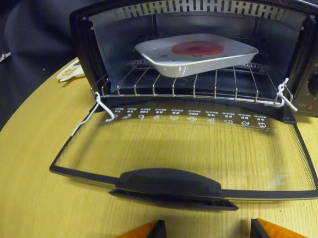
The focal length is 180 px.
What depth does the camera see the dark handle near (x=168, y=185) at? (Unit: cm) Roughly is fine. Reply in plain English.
Approximately 13 centimeters.
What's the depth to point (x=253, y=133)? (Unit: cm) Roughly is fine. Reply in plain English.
I'd estimate 20 centimeters.
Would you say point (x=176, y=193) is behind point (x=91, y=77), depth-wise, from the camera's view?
No.
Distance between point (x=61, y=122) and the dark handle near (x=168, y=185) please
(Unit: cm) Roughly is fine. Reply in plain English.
I get 25 centimeters.
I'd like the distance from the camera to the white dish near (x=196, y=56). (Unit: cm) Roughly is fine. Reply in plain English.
It's about 21 centimeters away.
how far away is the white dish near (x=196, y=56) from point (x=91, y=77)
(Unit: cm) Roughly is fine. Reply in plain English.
About 14 centimeters apart.
